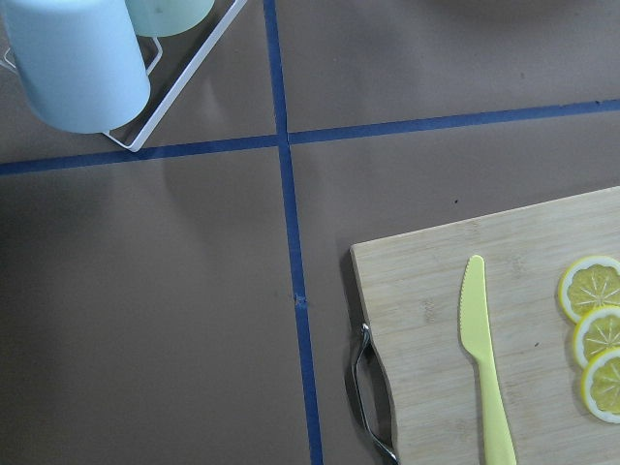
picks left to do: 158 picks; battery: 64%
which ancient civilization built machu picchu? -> the inca
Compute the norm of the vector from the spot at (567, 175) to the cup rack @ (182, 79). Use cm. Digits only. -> 33.0
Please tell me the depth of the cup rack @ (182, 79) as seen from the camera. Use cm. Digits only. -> 37.6
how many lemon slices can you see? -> there are three lemon slices.
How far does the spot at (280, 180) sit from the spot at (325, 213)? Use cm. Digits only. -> 4.7
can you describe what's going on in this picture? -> a wooden cutting board sits on a brownish-grey surface crossed by blue lines, with a yellow-green knife and some citrus slices on it. in the top left corner, a pale blue cup and part of another light-coloured one are on a white wire rack.
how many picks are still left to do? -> 158 picks
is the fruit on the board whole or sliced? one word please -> sliced
